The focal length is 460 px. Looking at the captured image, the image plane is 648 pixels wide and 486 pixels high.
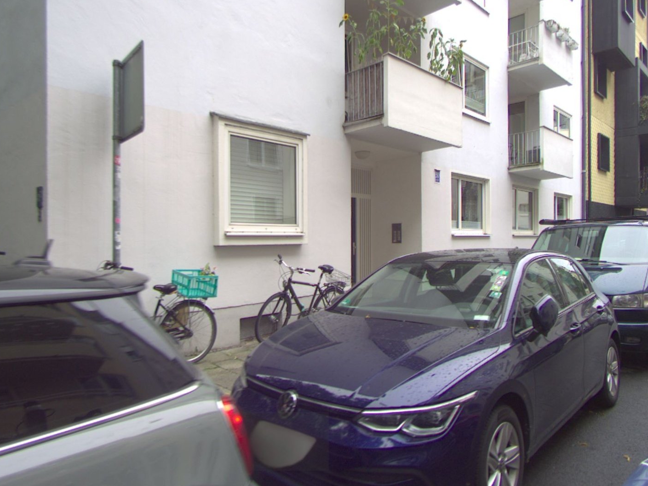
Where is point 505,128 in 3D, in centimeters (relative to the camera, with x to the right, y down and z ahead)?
(471, -289, 1228)

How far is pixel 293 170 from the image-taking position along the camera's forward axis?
272 inches

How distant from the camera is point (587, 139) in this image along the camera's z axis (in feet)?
56.5

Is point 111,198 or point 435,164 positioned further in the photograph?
point 435,164

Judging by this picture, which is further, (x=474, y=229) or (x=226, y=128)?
(x=474, y=229)

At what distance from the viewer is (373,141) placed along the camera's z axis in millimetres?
8307

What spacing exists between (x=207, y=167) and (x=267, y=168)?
1258 millimetres

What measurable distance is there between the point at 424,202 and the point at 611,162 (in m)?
14.6

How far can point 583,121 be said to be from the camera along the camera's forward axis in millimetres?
17222

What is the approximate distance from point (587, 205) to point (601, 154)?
2955 millimetres

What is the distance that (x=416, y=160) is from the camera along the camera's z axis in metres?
9.50

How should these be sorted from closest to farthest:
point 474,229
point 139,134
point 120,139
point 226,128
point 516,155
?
1. point 120,139
2. point 139,134
3. point 226,128
4. point 474,229
5. point 516,155

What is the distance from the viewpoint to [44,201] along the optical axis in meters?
4.34

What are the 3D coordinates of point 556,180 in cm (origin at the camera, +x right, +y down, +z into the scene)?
(735, -192, 1513)

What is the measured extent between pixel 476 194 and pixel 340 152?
18.7ft

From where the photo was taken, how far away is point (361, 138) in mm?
8032

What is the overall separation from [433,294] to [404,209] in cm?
519

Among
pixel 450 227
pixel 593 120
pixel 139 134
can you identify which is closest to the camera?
pixel 139 134

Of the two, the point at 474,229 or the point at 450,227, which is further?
the point at 474,229

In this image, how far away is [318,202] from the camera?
7.21 m

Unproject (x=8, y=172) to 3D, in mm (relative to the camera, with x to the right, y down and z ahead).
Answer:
(-3710, -795, 5087)

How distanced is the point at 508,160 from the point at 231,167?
9222 millimetres

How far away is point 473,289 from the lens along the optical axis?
5.32m
